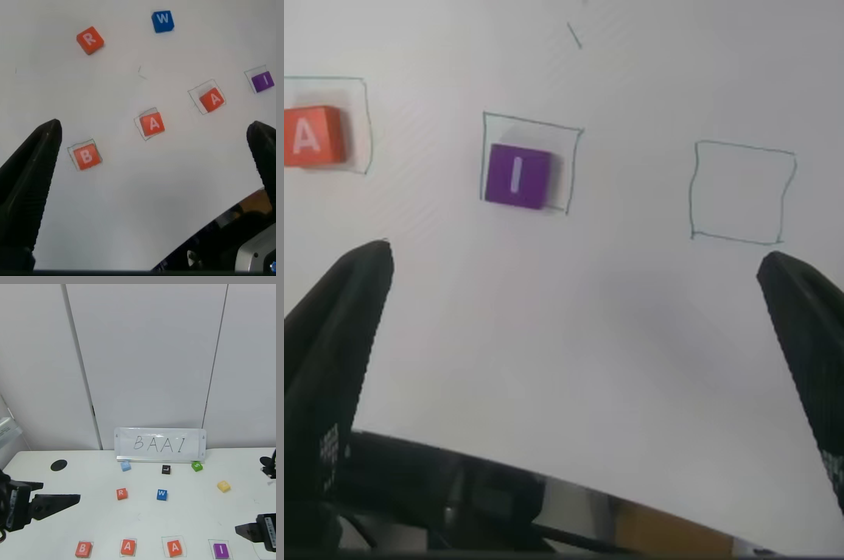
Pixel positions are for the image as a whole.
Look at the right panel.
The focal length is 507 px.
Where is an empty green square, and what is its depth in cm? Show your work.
Pixel: (743, 193)
Edge pixels: (689, 186), (784, 200)
Size in pixels = √((784 − 689)² + (200 − 186)²) = 96 px
Actual size ≈ 4.9 cm
Distance from the camera = focal length × actual size ÷ size in pixels = 507 × 4.9 ÷ 96 = 25.9 cm
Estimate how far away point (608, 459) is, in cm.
30.4
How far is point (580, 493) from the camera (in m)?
0.31
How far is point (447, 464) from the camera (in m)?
0.32
